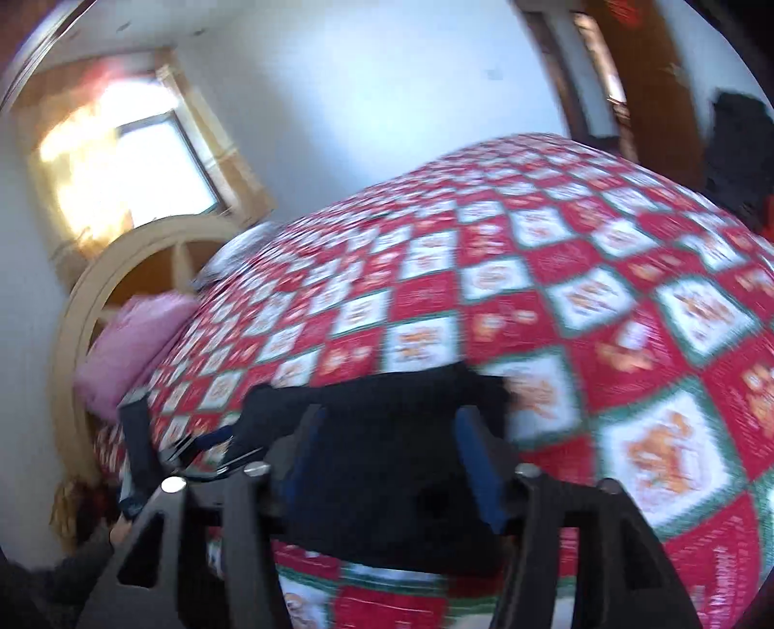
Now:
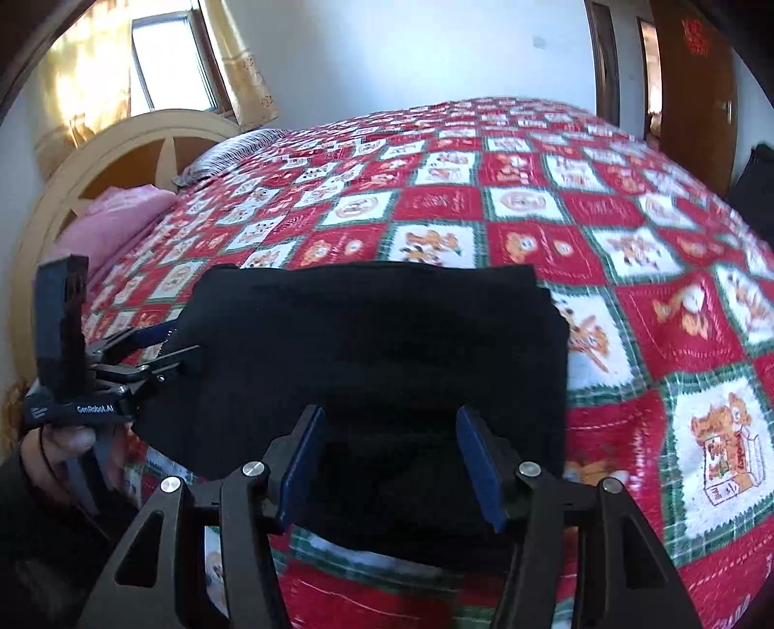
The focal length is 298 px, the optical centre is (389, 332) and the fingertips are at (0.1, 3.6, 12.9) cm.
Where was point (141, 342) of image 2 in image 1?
[202, 446]
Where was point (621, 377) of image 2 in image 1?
[566, 421]
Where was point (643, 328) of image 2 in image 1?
[588, 373]
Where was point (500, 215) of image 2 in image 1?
[473, 298]
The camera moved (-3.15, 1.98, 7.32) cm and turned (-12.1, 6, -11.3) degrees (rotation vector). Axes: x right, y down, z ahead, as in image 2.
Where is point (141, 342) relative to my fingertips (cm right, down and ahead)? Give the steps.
Same point in image 1: (202, 446)
Lens distortion: too large to triangulate
Depth ≈ 20.3 cm
Right of the camera ≈ -22.9 cm
Down from the camera ≈ 0.9 cm
Offset = (right, down, depth) - fingertips = (-22.9, 0.9, 20.3) - (0.1, 3.6, 12.9) = (-23.0, -2.7, 7.4) cm
Is that point where the fingertips would close? no
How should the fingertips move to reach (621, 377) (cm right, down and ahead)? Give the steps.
Same point in image 1: (566, 421)
Lens distortion: too large to triangulate
Depth ≈ 12.0 cm
Right of the camera ≈ 12.2 cm
Down from the camera ≈ 2.3 cm
Offset = (right, down, depth) - fingertips = (12.2, 2.3, 12.0) - (0.1, 3.6, 12.9) = (12.1, -1.3, -0.9) cm
Is that point where the fingertips would close? no
